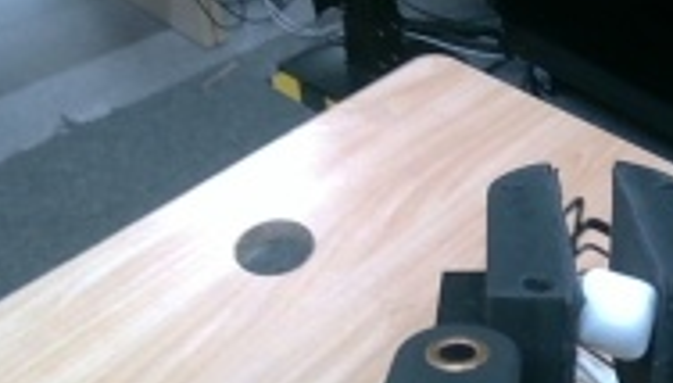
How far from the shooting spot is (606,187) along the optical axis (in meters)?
0.537

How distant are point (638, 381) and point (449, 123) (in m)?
0.536

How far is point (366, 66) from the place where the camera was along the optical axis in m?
1.701

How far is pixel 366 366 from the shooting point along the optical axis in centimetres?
44.3

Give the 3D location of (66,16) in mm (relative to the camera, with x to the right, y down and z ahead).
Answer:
(-616, -414, 1981)

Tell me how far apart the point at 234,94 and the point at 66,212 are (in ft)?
1.394

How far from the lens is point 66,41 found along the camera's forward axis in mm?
1896

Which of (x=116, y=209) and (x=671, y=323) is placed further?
(x=116, y=209)

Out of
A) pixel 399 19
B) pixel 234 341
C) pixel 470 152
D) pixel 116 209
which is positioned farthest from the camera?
pixel 399 19

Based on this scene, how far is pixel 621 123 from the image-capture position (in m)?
1.537

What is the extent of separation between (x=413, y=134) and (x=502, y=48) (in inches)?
46.38

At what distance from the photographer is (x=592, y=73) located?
4.955 ft

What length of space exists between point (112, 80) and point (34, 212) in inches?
16.35

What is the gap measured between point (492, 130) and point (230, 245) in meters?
0.217

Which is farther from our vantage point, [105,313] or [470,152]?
[470,152]

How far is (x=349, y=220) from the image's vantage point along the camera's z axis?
53.2 cm

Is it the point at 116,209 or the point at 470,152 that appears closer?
the point at 470,152

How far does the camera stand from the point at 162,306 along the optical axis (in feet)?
1.608

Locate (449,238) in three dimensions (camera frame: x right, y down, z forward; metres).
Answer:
(0.076, 0.031, 0.513)

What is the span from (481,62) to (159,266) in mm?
1352

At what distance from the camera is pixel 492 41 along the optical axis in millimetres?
1753

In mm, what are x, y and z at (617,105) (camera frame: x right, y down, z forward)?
(566, -174, 1491)

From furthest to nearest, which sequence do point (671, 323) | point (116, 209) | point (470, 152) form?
1. point (116, 209)
2. point (470, 152)
3. point (671, 323)
